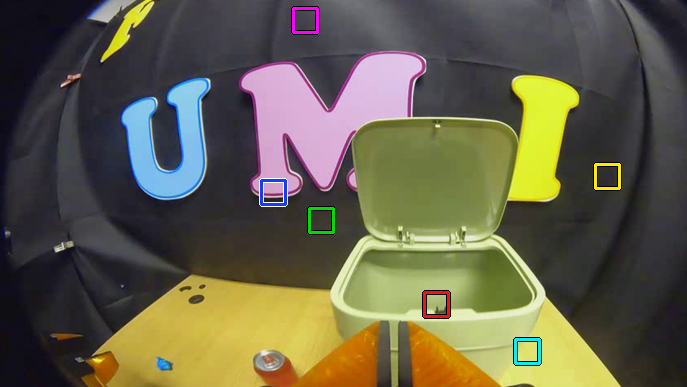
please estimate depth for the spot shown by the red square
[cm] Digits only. 35.4
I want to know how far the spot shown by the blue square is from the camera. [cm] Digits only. 53.3
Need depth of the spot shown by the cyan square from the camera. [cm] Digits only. 32.2
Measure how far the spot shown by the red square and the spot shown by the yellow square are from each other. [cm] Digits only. 52.9
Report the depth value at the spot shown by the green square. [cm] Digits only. 54.7
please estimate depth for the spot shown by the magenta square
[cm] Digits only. 39.9
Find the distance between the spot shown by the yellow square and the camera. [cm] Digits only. 38.2
